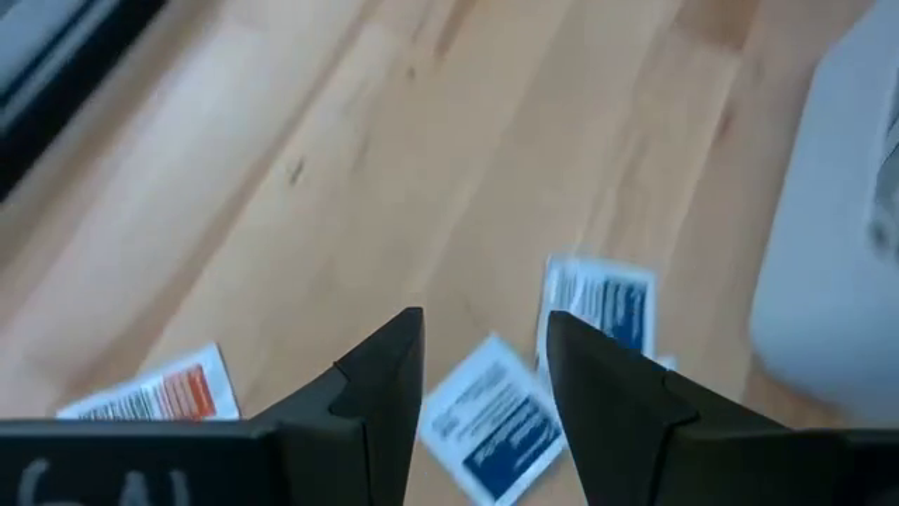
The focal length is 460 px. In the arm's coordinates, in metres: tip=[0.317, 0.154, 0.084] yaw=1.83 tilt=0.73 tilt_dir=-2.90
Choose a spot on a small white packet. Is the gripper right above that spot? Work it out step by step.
Small white packet: pixel (492, 435)
Going straight down, the gripper lands at: (477, 378)
Offset right in the image ≈ 0.006 m
Offset up in the image ≈ -0.021 m
Image right, in the arm's axes = (cos(yaw), sin(yaw)) = (cos(1.83), sin(1.83)) = (-0.256, 0.967)
Image up, in the arm's axes = (-sin(yaw), cos(yaw)) = (-0.967, -0.256)
Move = offset right · image right + offset up · image up = 0.006 · (-0.256, 0.967) + (-0.021) · (-0.967, -0.256) = (0.019, 0.011) m
Goal = tip + move = (0.317, 0.154) + (0.019, 0.011) = (0.336, 0.165) m
Length of the move = √(0.019² + 0.011²) = 0.022 m
Lined up (within 0.02 m)? 0.022 ≥ 0.02, so no
